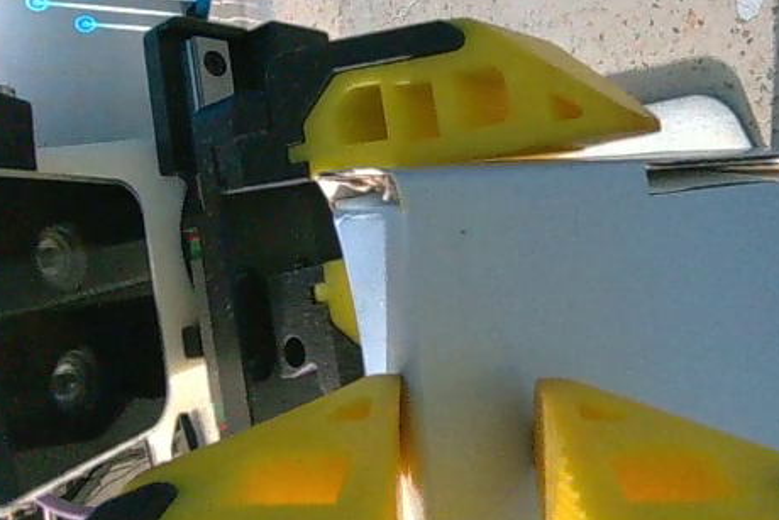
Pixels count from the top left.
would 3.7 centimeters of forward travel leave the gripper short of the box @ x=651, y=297 No.
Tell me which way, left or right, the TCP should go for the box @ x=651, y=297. right
